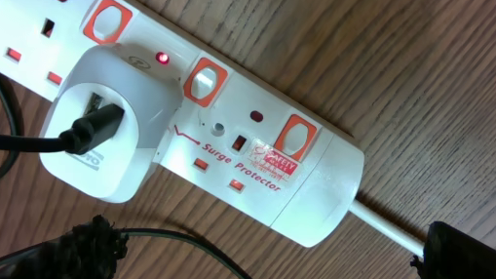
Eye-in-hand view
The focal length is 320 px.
What left-right and up-down translation of the end effector aligns it with the small red light at <164, 59>, leaving depth alone?
Answer: Move 5.4 cm to the left and 3.4 cm up.
What is the lateral distance, with direction, from the gripper tips to the white socket strip at <286, 155>?
Answer: My estimate is 0.6 cm to the right.
How far forward of the tool tip is the white socket strip at <286, 155>, along the tool axis?
Answer: The white socket strip at <286, 155> is 7.1 cm ahead.
What is the distance that the fingertips are from the white adapter at <118, 161>?
Answer: Looks like 7.8 cm.
What's the approach distance from the fingertips to the small red light at <164, 59>?
Answer: Roughly 8.1 cm ahead of the tips.
